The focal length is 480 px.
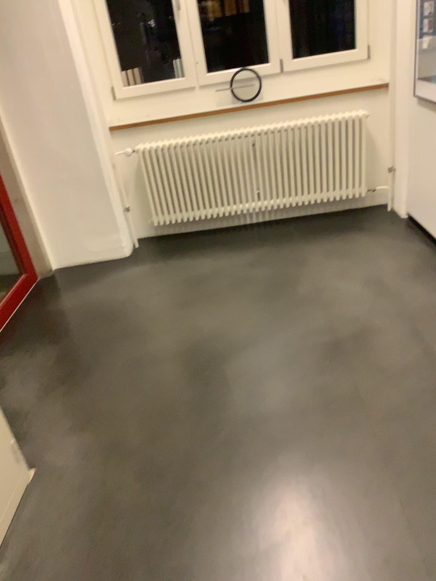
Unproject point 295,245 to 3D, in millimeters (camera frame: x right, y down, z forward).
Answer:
(543, -271, 3330)

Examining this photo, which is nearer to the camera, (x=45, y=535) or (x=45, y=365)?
(x=45, y=535)

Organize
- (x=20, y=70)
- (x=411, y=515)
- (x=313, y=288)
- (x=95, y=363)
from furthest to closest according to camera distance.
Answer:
1. (x=20, y=70)
2. (x=313, y=288)
3. (x=95, y=363)
4. (x=411, y=515)

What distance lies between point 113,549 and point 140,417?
1.90 feet

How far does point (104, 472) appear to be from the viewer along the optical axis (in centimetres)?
177

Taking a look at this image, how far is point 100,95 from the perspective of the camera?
3.42m

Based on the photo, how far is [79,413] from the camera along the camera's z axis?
6.83 feet

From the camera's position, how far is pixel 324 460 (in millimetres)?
1675

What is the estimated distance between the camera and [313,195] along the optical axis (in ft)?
11.8

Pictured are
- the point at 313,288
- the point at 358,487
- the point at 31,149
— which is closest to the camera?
the point at 358,487

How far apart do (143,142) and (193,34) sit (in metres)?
0.83

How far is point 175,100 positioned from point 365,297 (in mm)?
2034

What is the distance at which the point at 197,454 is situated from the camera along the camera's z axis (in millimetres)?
1785

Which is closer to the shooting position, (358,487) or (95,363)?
(358,487)

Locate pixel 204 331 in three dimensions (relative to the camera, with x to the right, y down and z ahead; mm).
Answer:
(-66, 249, 2533)

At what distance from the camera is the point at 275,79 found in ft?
11.3

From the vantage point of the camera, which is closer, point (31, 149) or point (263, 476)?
point (263, 476)

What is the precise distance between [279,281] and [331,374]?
3.00 feet

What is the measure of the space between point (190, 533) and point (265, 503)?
255 millimetres

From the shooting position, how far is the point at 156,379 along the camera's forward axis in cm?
223

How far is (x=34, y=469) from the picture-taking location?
183 cm

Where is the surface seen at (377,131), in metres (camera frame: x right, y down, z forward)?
(1.17, -1.11, 3.50)

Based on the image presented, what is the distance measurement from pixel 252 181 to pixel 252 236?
402mm
